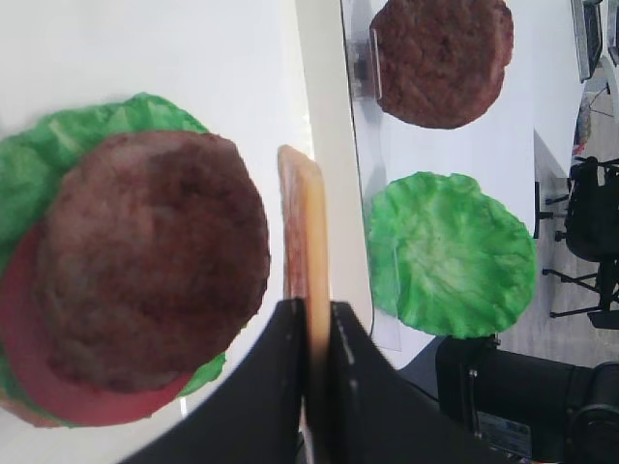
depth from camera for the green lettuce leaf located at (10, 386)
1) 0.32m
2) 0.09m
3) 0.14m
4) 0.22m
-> 3
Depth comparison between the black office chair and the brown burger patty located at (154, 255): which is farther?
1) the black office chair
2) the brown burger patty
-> 1
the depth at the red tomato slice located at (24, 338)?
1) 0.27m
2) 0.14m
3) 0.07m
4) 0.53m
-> 2
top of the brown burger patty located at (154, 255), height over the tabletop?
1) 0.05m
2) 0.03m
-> 1
